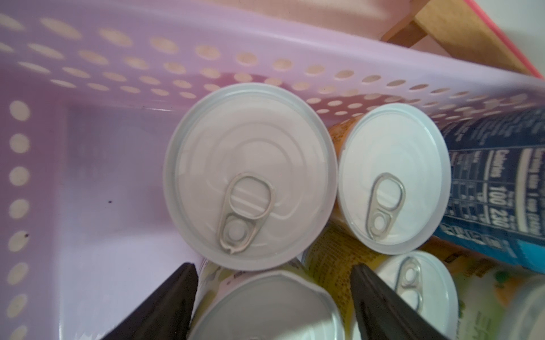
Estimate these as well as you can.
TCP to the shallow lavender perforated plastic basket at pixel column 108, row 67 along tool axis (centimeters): 2.8
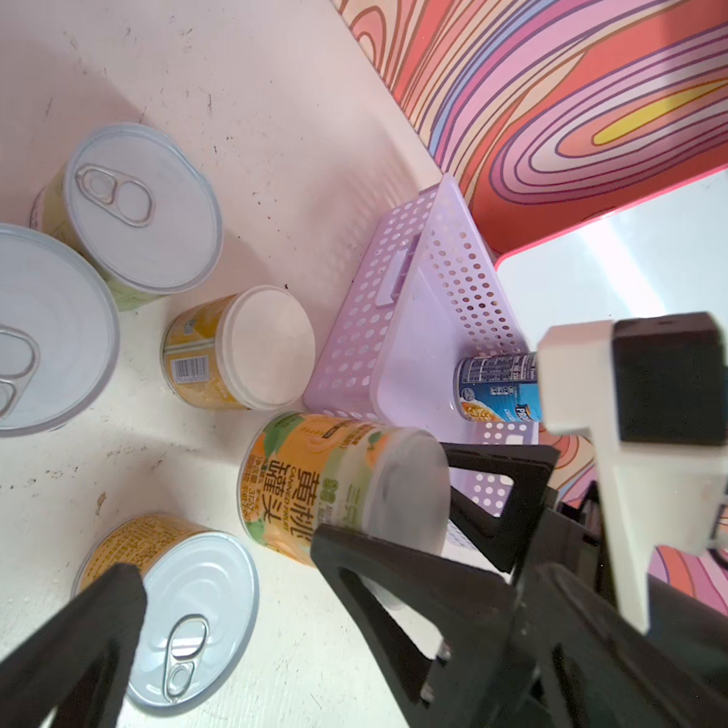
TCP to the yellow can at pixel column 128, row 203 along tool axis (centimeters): 13.5
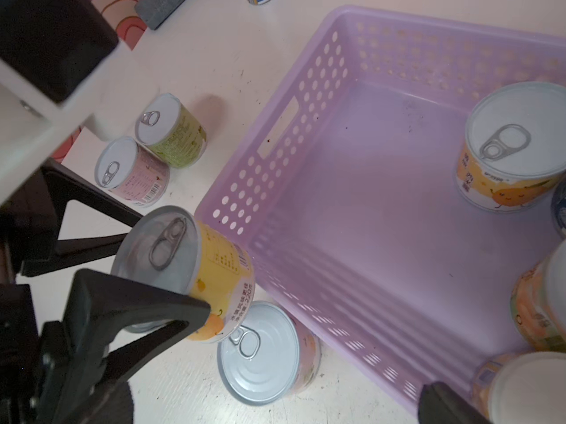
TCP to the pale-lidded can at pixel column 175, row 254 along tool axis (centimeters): 9.3
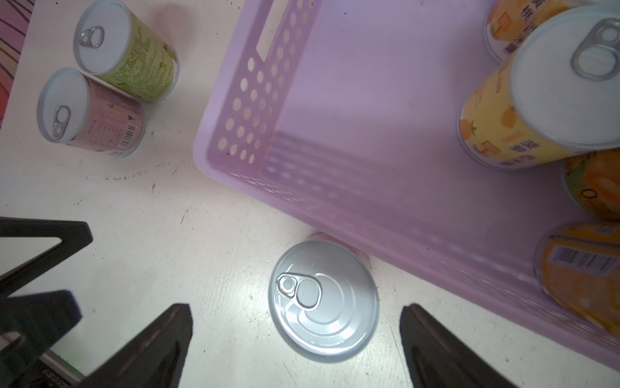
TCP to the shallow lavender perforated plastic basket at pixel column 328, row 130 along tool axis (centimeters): 15.9
